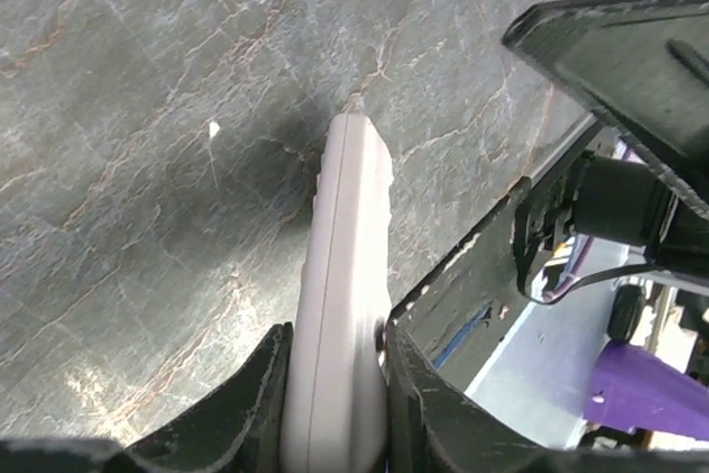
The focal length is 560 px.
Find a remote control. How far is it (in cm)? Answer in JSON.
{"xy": [349, 254], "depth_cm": 13.4}
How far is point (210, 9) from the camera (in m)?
0.150
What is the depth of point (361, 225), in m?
0.143
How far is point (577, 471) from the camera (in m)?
0.034
